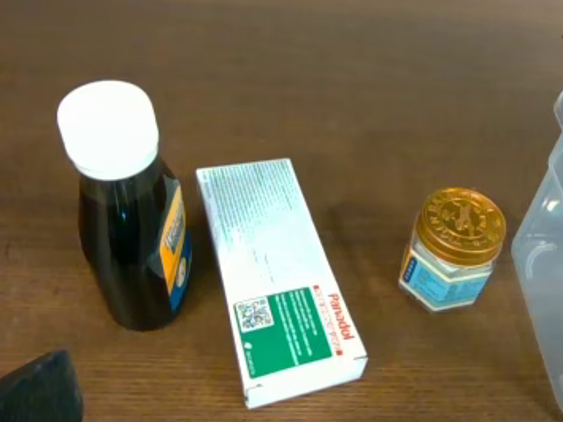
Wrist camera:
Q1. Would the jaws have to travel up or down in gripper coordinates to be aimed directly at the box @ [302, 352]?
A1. In the gripper frame, the vertical direction toward the box @ [302, 352] is down.

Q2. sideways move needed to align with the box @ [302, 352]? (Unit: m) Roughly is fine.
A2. 0.01 m to the left.

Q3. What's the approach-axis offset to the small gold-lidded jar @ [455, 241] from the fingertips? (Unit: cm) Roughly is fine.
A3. About 12 cm, forward only.

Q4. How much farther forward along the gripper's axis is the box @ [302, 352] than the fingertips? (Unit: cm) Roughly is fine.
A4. 9 cm ahead.

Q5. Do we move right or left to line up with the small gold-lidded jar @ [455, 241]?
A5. For the small gold-lidded jar @ [455, 241], it's right.

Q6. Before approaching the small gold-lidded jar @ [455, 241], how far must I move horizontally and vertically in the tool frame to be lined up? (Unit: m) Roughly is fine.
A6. Go 0.06 m to the right and 0.05 m down.

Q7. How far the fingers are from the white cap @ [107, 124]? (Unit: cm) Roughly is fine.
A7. The gap is 12 cm.

